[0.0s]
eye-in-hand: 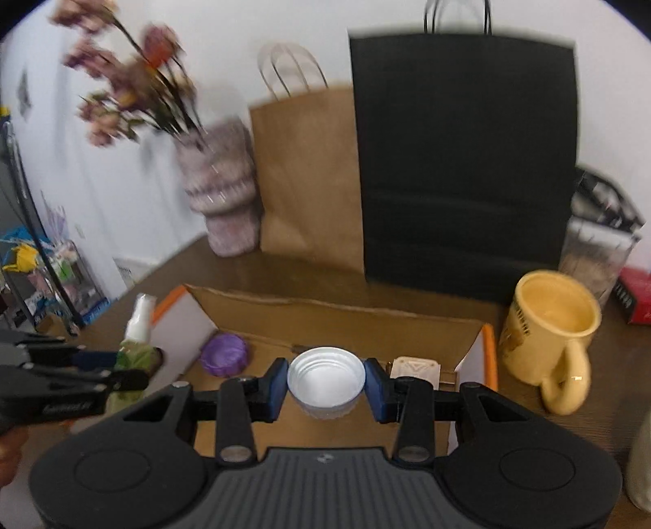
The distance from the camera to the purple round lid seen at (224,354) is 30.7 cm.
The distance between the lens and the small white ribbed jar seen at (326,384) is 13.3 cm.
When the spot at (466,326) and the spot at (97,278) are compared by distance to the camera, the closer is the spot at (466,326).
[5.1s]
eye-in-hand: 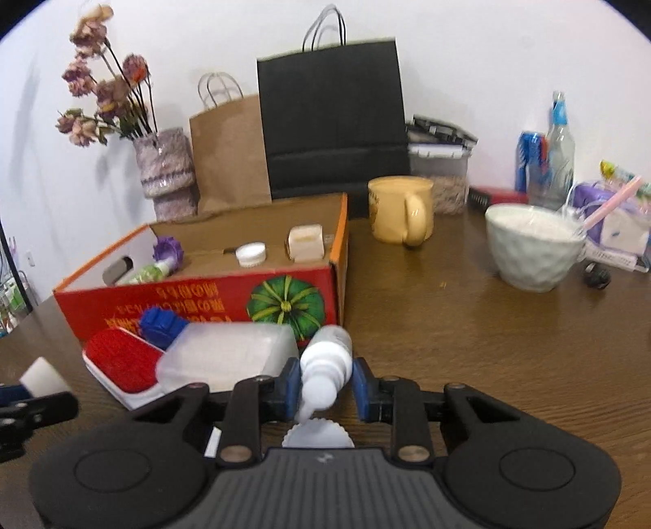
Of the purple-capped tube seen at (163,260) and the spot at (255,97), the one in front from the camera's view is the purple-capped tube seen at (163,260).
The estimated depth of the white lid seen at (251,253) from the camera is 39.0 cm.
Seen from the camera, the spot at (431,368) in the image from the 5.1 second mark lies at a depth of 20.4 cm.
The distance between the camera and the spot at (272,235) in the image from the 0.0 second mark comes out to 51.3 cm.
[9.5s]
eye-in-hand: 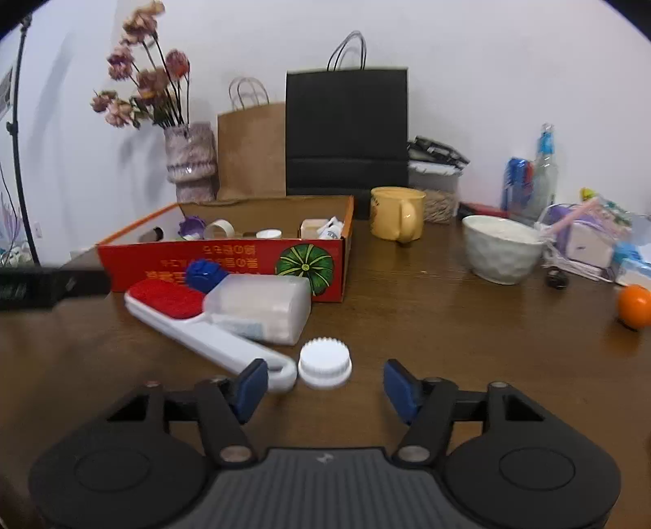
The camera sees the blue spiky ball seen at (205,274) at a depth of 28.5 cm.
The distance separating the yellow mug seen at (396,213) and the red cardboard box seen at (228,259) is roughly 28.5 cm.
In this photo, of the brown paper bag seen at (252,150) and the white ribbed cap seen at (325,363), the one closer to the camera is the white ribbed cap.
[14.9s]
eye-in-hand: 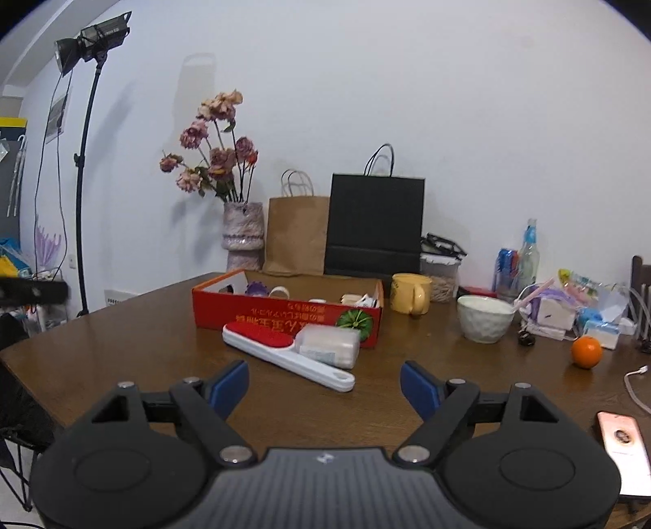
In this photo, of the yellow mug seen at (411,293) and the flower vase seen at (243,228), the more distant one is the flower vase.
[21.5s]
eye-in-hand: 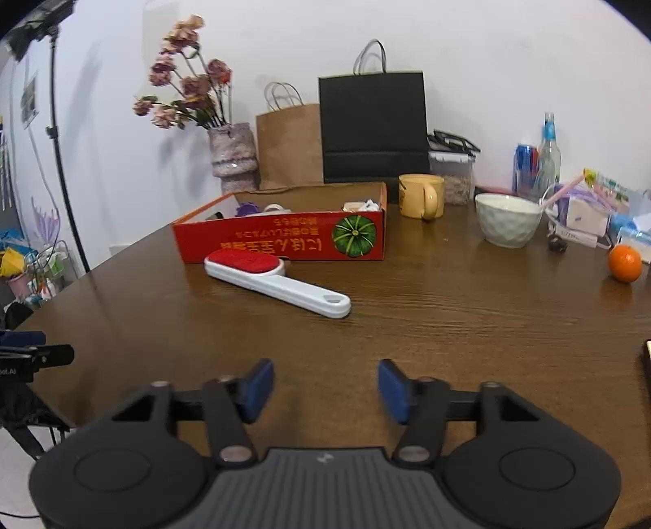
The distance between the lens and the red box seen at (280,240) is 41.3 cm.
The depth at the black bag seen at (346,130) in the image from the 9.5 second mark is 54.0 cm.
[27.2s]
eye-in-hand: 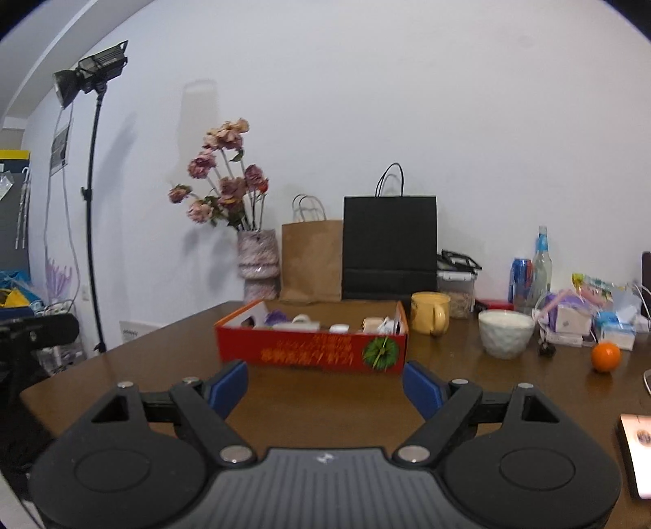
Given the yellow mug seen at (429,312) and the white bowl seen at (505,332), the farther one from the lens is the yellow mug.
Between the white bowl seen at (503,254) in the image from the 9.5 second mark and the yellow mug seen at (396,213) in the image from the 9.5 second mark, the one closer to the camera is the white bowl.
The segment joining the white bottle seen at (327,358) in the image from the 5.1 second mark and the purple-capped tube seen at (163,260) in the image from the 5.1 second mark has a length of 35.5 cm.
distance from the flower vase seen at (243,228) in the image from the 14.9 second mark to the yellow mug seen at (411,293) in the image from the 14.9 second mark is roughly 52.2 cm
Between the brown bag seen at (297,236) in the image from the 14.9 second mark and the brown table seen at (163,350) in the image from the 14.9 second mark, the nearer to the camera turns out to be the brown table.
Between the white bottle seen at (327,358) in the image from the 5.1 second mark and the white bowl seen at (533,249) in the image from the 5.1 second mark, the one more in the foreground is the white bottle.
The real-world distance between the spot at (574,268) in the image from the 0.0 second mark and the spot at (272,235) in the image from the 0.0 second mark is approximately 46.7 cm.
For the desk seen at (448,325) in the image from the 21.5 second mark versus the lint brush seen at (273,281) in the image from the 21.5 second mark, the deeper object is the lint brush.
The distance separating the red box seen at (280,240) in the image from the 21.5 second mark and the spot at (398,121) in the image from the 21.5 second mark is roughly 42.7 cm.
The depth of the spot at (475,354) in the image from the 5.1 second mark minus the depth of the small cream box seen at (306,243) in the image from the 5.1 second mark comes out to -16.6 cm.
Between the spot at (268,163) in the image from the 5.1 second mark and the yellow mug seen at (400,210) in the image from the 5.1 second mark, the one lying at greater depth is the spot at (268,163) in the image from the 5.1 second mark.
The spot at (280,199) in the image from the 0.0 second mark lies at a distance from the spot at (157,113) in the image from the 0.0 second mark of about 26.7 cm.
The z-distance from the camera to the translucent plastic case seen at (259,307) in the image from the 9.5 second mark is 24.8 cm.
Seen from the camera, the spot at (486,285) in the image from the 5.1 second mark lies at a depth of 28.9 cm.
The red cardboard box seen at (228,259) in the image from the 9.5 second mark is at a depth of 30.5 cm.
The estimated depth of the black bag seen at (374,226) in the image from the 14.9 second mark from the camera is 77.4 cm.
